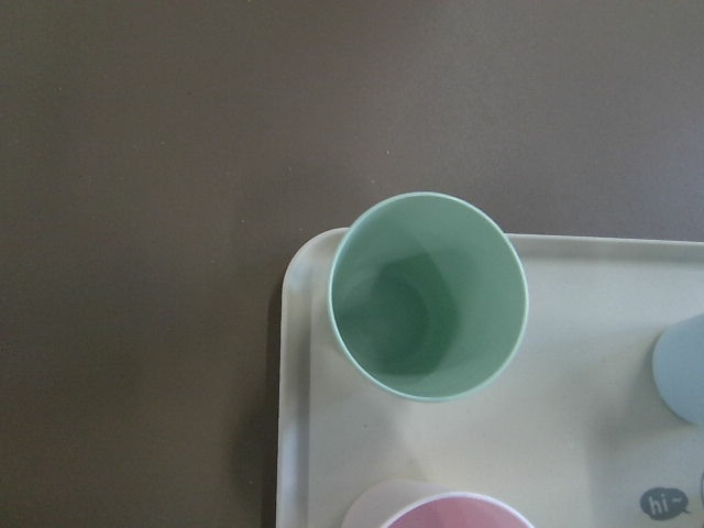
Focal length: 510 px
Q: Which lies at a shorter distance from the camera: the surface at (x=373, y=135) or the surface at (x=23, y=482)?
A: surface at (x=23, y=482)
Q: What distance is the surface at (x=641, y=193) from the camera at? Answer in inches. Number only.
A: 12.3
Q: I'm wondering how far the surface at (x=563, y=32) is from the surface at (x=373, y=135). Answer in inches. Number only.
A: 5.9
Q: Not the pixel distance, the real one: how far is the surface at (x=23, y=482) from the surface at (x=100, y=233)? Answer in inches. Number only.
A: 4.7
